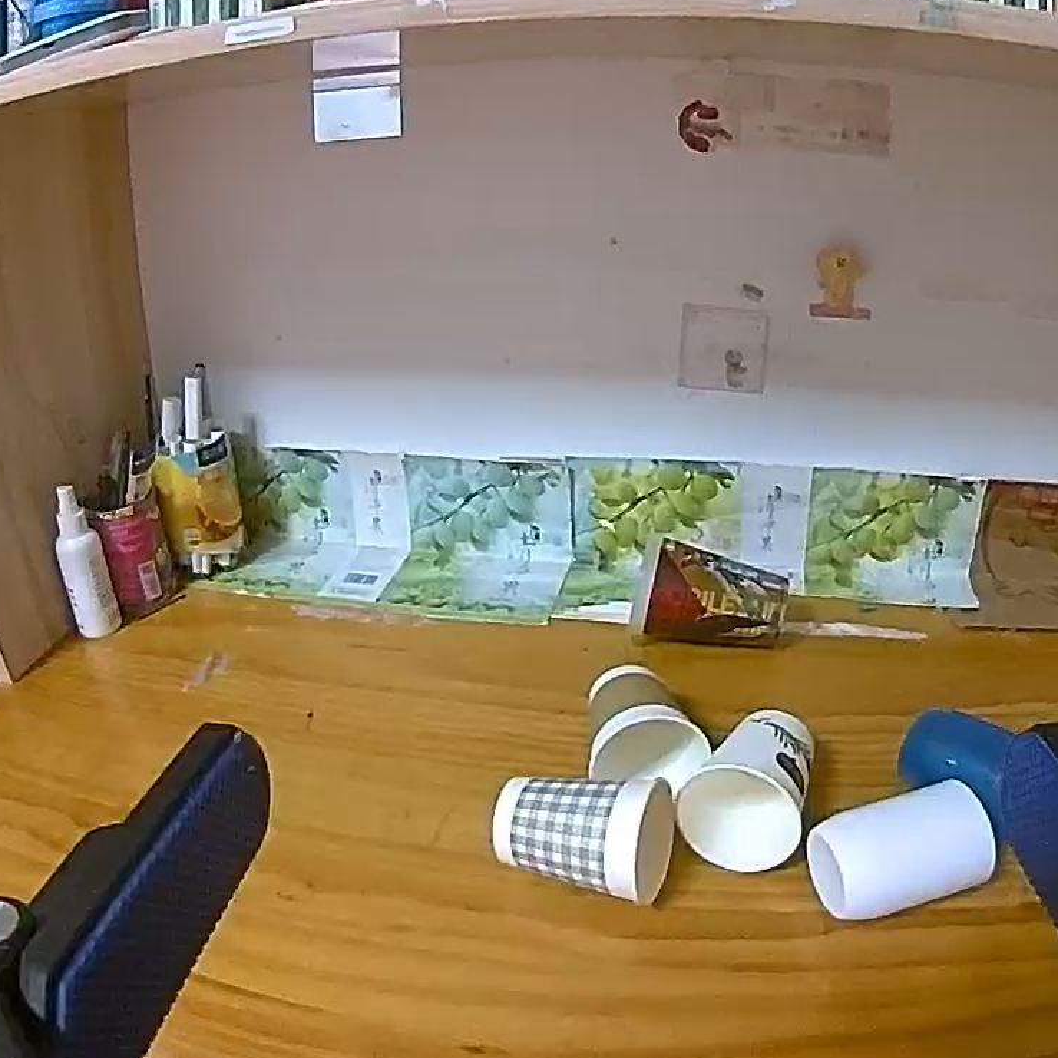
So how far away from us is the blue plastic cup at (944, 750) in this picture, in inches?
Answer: About 18.6 in.
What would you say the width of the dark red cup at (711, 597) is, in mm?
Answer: About 68 mm.
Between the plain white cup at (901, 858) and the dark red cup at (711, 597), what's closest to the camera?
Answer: The plain white cup.
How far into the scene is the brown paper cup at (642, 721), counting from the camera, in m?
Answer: About 0.487 m.
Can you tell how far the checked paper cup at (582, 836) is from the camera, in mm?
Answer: About 420 mm.
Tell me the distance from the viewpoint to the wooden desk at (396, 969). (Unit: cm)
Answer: About 38.9 cm.
